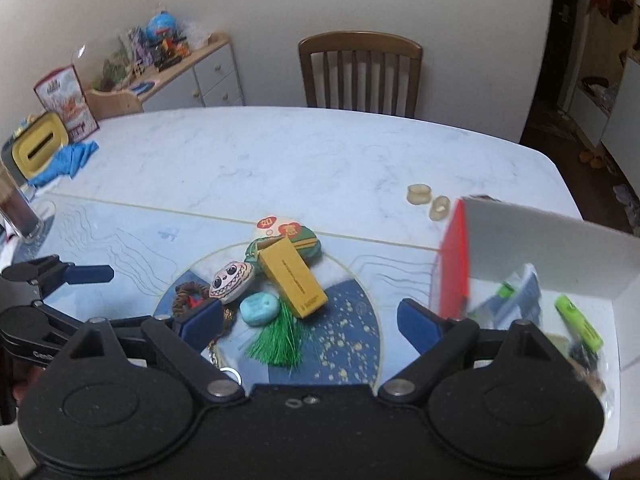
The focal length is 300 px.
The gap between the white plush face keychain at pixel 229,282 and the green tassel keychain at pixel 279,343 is 0.03 m.
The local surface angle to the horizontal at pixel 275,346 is 15°.
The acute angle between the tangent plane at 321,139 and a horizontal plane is 0°.
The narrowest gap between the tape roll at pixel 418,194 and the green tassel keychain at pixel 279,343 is 0.21 m.
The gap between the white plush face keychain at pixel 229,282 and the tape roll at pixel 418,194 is 0.22 m.
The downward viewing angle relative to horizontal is 52°.
